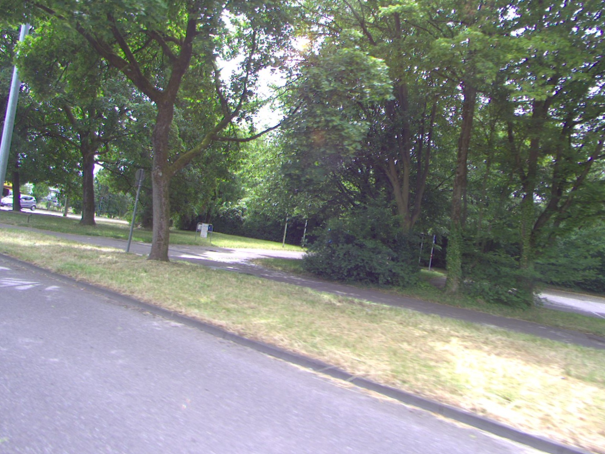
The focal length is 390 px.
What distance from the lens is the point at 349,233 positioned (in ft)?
47.9

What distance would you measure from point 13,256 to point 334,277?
9568 millimetres

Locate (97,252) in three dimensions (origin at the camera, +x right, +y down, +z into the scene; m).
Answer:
(-6.28, 0.74, 12.05)

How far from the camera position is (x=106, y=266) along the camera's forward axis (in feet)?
30.9

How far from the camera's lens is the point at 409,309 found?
9.36 metres

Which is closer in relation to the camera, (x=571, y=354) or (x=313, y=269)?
(x=571, y=354)

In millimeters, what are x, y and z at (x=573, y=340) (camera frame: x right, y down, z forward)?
(6282, 2537, 8855)

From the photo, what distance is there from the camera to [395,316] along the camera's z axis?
810 centimetres

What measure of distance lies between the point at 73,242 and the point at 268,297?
9.54m

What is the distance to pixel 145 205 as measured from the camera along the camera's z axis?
29.8 metres

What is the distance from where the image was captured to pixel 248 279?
10594 mm

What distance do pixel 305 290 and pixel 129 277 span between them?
4.13 m

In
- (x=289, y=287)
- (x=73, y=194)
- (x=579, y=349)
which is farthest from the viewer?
(x=73, y=194)

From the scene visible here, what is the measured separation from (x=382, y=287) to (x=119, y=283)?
9.08m

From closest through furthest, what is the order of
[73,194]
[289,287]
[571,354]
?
[571,354]
[289,287]
[73,194]

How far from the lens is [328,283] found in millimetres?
13410

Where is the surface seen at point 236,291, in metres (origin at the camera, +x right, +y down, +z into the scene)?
(-1.40, 1.34, 8.33)

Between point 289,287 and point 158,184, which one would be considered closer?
point 289,287

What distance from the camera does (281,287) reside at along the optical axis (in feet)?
32.8

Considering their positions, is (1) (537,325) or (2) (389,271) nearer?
(1) (537,325)

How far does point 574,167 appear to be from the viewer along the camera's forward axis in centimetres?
1161

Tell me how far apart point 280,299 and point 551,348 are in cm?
537

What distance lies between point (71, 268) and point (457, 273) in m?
11.6
